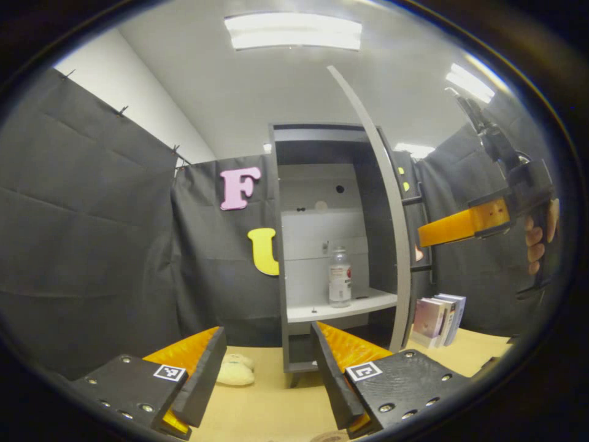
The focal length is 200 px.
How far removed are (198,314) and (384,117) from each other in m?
3.164

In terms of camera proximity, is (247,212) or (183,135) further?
(183,135)

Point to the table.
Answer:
(264, 399)

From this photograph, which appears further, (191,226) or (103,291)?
(191,226)

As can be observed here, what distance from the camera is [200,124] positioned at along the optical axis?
2.244 metres

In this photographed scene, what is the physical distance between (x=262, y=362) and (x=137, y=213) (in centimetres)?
103.0

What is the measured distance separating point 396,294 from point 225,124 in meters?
2.865

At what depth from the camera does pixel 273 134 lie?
0.586m

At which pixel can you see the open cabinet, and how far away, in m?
[301,183], 0.855 m

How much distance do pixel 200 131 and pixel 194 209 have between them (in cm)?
202.4

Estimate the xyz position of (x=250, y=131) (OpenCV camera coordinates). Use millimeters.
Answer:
(-601, -1523, 2577)

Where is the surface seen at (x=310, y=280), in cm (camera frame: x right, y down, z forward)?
(6.9, 27.1, 75.6)

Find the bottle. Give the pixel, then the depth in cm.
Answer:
(339, 275), 54.5 cm

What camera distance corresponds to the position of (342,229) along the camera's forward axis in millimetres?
815

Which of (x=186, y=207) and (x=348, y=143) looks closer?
(x=348, y=143)

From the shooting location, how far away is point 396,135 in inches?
99.55

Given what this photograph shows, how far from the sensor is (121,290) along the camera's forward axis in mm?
556

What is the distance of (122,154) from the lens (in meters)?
0.674

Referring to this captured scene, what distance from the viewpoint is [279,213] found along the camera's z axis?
496 mm

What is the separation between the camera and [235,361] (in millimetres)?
503

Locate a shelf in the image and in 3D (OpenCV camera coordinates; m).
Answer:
(340, 306), at (0.149, 0.287, 0.532)
